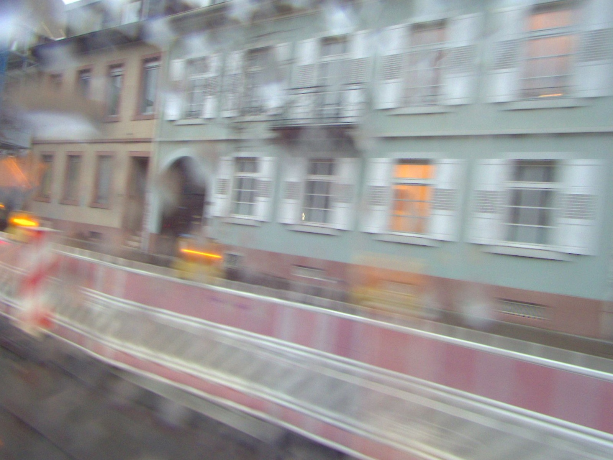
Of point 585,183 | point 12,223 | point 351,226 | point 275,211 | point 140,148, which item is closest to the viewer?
point 12,223

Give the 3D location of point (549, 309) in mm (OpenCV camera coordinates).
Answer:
(5376, 1693, 8391)

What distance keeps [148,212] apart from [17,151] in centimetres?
865

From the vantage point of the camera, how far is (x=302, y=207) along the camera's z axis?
1157 centimetres

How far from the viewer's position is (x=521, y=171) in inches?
367

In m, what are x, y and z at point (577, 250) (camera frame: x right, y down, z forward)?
(5.86, 0.42, 8.25)

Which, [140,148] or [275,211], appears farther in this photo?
[140,148]

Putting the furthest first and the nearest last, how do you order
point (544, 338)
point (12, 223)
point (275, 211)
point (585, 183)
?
point (275, 211)
point (585, 183)
point (544, 338)
point (12, 223)

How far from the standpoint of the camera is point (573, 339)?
25.5ft

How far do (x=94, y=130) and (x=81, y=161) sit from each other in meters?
1.52

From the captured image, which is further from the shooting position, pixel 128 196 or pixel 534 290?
pixel 128 196

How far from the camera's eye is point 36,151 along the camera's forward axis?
1856 cm

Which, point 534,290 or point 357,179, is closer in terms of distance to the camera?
point 534,290

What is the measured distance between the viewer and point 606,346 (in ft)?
24.6

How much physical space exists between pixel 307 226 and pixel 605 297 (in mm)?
7351

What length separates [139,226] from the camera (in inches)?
621

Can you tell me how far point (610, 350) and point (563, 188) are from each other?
3.34m

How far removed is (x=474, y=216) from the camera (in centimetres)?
924

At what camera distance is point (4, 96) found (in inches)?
674

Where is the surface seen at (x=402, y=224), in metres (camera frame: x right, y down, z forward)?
(2.60, -0.15, 10.25)

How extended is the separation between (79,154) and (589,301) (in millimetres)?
19034

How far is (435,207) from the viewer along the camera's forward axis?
9624mm

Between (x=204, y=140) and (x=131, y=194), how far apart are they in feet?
14.5
